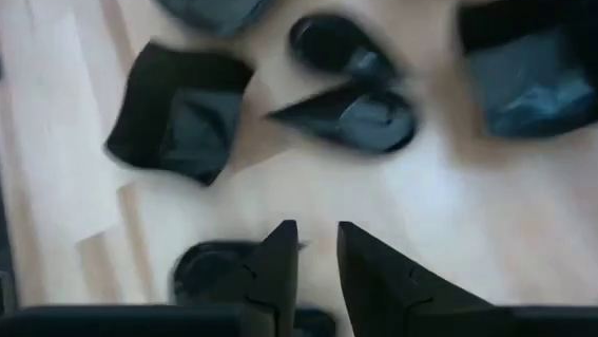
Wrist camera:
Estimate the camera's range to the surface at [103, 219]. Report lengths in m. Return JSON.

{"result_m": 0.254}

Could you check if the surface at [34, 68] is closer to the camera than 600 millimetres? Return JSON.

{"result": true}

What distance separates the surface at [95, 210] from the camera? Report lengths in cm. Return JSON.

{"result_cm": 25.7}

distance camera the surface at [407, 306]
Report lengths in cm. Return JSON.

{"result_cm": 6.0}

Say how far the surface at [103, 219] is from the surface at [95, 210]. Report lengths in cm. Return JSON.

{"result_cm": 1.1}

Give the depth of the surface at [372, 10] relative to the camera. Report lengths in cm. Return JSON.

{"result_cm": 24.0}

